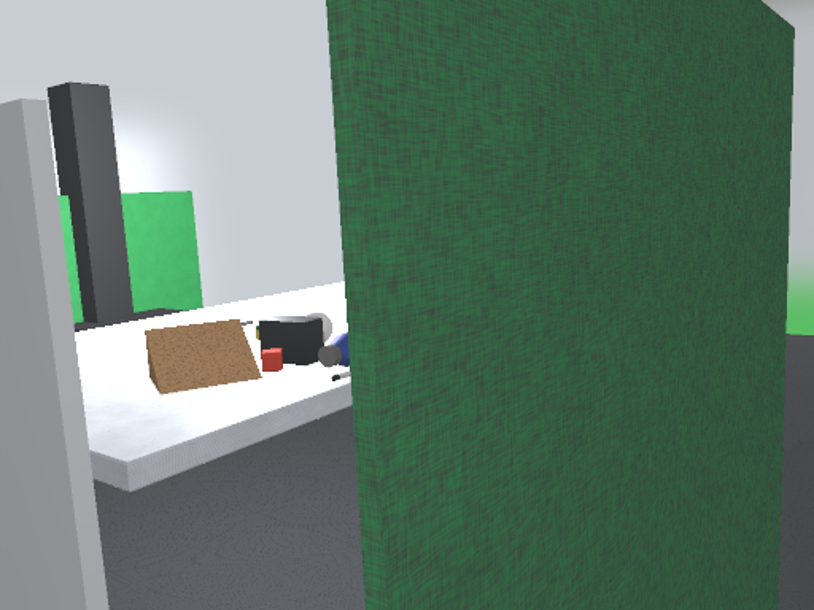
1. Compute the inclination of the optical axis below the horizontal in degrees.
9°
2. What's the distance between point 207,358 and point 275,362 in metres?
0.09 meters
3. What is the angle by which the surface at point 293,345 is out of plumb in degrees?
0°
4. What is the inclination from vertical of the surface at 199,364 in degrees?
58°
